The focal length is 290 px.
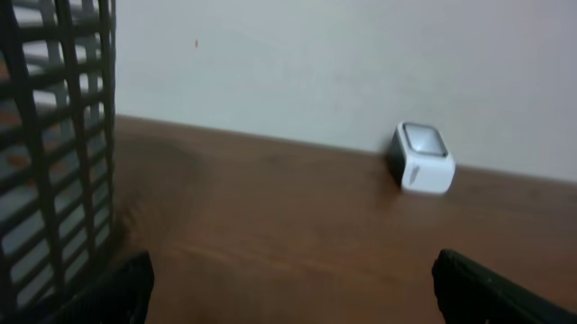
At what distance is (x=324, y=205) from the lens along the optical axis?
0.438 meters

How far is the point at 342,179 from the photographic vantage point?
1.689ft

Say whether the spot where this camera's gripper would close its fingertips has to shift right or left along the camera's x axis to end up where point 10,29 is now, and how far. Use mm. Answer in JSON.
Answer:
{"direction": "left", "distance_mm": 126}

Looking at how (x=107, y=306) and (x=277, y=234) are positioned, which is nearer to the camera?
(x=107, y=306)

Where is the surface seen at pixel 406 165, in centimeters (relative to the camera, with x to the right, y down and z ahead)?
(19.2, 0.4, 49.0)

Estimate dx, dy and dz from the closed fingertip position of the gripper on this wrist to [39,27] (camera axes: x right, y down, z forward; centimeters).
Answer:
(-12.7, -10.3, 5.2)

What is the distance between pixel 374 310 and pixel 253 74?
450 mm

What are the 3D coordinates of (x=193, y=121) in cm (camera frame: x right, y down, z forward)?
(-20.6, -8.6, 61.6)

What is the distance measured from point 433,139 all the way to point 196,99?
1.518 ft

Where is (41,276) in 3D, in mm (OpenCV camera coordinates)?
(-166, 76, 192)

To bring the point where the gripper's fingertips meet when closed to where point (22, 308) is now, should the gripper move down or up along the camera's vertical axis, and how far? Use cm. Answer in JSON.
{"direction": "down", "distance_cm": 5.8}

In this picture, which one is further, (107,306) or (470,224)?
(470,224)

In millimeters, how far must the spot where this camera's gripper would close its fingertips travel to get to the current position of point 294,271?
242

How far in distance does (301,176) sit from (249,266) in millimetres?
216

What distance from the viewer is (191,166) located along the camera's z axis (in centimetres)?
47.9

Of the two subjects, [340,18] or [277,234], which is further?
[340,18]

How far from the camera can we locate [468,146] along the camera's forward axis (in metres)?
0.627

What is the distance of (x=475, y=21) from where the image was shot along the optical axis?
1.683ft

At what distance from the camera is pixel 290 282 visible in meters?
0.309

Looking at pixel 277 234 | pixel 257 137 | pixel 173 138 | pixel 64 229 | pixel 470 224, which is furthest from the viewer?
pixel 257 137

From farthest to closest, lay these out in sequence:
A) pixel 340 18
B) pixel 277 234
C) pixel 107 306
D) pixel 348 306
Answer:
pixel 340 18, pixel 277 234, pixel 348 306, pixel 107 306

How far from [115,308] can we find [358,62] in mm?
552

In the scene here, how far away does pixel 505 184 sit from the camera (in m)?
0.593

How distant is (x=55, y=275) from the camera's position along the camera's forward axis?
20.5 cm

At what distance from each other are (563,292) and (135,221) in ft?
1.720

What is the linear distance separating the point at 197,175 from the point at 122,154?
14.1cm

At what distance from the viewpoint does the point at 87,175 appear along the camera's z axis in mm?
216
